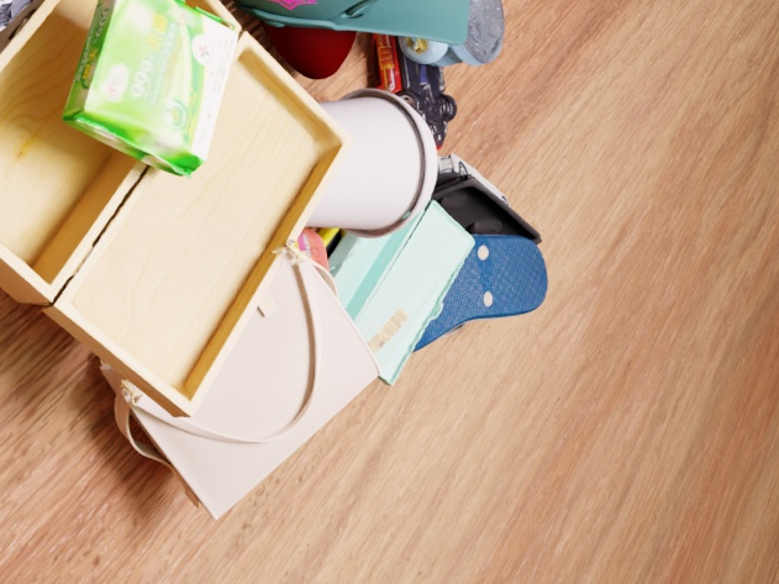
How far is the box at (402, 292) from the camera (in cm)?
108.3
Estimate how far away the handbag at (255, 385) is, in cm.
85.3
